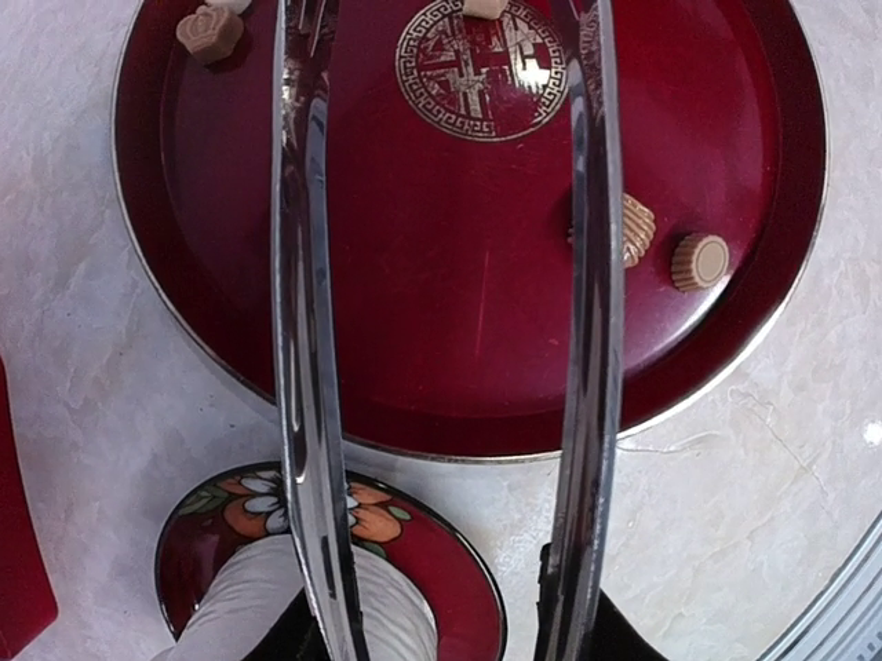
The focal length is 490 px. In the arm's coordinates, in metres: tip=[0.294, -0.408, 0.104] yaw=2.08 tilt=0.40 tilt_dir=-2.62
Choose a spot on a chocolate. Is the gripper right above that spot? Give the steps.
Chocolate: at (210, 33)
Where the gripper would land: (447, 468)
Offset right in the picture ≈ -0.092 m
Offset up in the picture ≈ 0.172 m
Picture right, in the arm's axes = (cos(yaw), sin(yaw)) = (cos(2.08), sin(2.08)) = (-0.487, 0.873)
Picture up, in the arm's axes = (-sin(yaw), cos(yaw)) = (-0.873, -0.487)
Move = offset right * picture right + offset up * picture up = -0.092 * (-0.487, 0.873) + 0.172 * (-0.873, -0.487) = (-0.105, -0.164) m
Goal = tip + move = (0.294, -0.408) + (-0.105, -0.164) = (0.189, -0.572) m
Distance to move = sqrt((-0.105)^2 + (-0.164)^2) = 0.195 m
Lined up (within 0.02 m)? 0.195 >= 0.02, so no
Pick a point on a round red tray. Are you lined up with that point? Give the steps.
Round red tray: at (448, 175)
Where the gripper would land: (447, 468)
Offset right in the picture ≈ 0.003 m
Offset up in the picture ≈ 0.106 m
Picture right, in the arm's axes = (cos(yaw), sin(yaw)) = (cos(2.08), sin(2.08)) = (-0.487, 0.873)
Picture up, in the arm's axes = (-sin(yaw), cos(yaw)) = (-0.873, -0.487)
Move = offset right * picture right + offset up * picture up = 0.003 * (-0.487, 0.873) + 0.106 * (-0.873, -0.487) = (-0.094, -0.049) m
Goal = tip + move = (0.294, -0.408) + (-0.094, -0.049) = (0.200, -0.457) m
Distance to move = sqrt((-0.094)^2 + (-0.049)^2) = 0.106 m
Lined up (within 0.02 m)? 0.106 >= 0.02, so no
